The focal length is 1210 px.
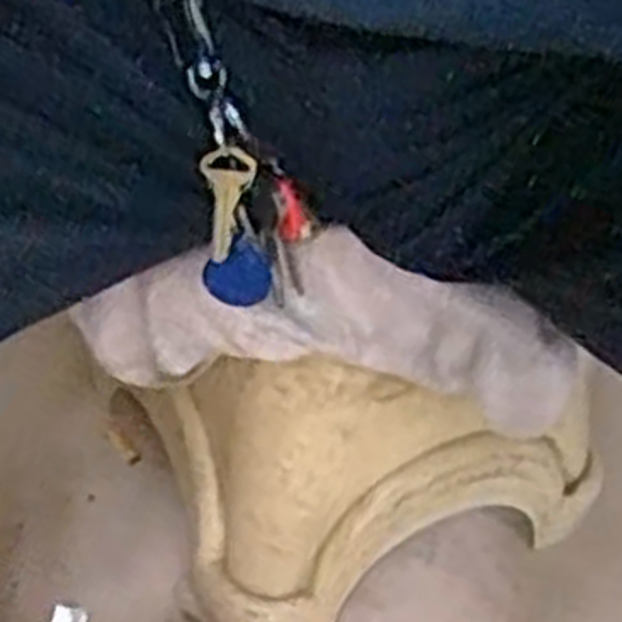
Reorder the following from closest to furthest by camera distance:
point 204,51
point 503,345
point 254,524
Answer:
point 204,51, point 503,345, point 254,524

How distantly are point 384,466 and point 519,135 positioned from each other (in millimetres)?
277

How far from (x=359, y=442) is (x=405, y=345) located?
3.88 inches

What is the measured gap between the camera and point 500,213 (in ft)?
1.627

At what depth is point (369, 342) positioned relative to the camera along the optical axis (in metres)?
0.613

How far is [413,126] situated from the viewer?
1.647ft

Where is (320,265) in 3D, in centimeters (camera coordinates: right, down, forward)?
(0.4, -2.1, 58.3)

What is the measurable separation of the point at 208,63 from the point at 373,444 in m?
0.281

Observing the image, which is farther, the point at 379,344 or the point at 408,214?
the point at 379,344

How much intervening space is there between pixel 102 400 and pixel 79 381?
23 millimetres

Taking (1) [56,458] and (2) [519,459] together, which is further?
(1) [56,458]

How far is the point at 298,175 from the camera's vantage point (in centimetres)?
52.7

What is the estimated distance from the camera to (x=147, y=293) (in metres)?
0.590

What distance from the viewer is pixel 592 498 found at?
841 mm

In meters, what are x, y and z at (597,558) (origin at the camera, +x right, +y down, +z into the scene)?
(0.198, 0.172, 0.856)

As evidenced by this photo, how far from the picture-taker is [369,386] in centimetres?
66.4

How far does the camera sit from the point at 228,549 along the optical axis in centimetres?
74.6

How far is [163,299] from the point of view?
58.8 centimetres

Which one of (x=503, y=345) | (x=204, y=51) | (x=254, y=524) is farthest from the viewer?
(x=254, y=524)

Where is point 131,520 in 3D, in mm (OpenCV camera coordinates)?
(-125, 147, 840)

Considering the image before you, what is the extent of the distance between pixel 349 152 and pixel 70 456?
0.427 metres

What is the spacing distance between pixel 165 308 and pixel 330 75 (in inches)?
6.03
